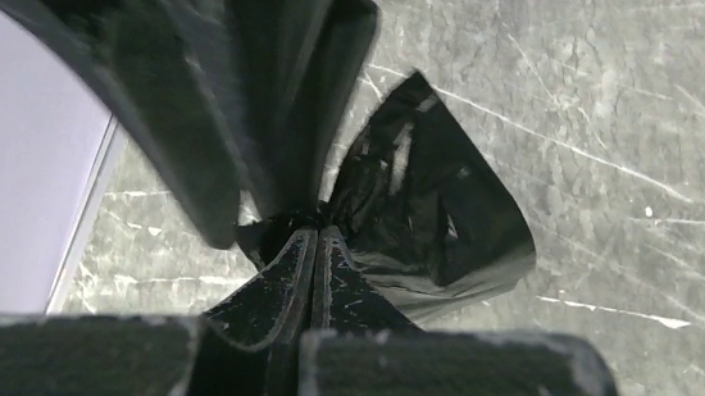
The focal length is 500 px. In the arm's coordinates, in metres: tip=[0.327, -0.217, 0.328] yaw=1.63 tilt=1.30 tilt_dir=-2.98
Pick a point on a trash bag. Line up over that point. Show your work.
Trash bag: pixel (436, 232)
Where the gripper would land: (463, 336)
Gap right in the image ≈ 0.028 m (measured in the arm's xy plane; from this camera angle, the point appears left of the landing spot)
Gap up in the image ≈ 0.010 m
Image right, in the arm's axes = (cos(yaw), sin(yaw)) = (cos(1.63), sin(1.63)) = (-0.059, 0.998)
Image up, in the arm's axes = (-sin(yaw), cos(yaw)) = (-0.998, -0.059)
Move = gap right × image right + gap up × image up = 0.028 × (-0.059, 0.998) + 0.010 × (-0.998, -0.059) = (-0.012, 0.027) m
Goal = tip + move = (0.327, -0.217) + (-0.012, 0.027) = (0.315, -0.190) m
Length of the move = √((-0.012)² + 0.027²) = 0.030 m
Lined up to begin with (within 0.02 m)? 0.030 ≥ 0.02, so no
